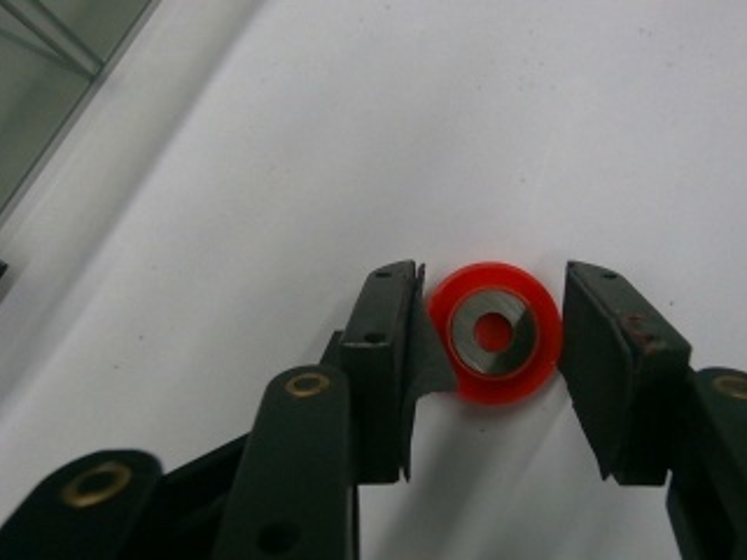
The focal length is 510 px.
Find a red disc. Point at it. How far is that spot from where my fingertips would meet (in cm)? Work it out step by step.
Where the fingertips would meet: pixel (485, 314), depth ≈ 11.4 cm
Red disc: pixel (484, 276), depth ≈ 10.7 cm
Ahead = object depth − fingertip depth = 10.7 − 11.4 = -0.7 cm
Right of the fingertips ≈ -0.1 cm
Down from the fingertips ≈ -0.8 cm
Straight-line distance = √(ahead² + right² + down²) = √((-0.7)² + (-0.1)² + (-0.8)²) = 1.1 cm
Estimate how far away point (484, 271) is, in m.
0.107
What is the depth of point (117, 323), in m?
0.109
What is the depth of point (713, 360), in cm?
11.2
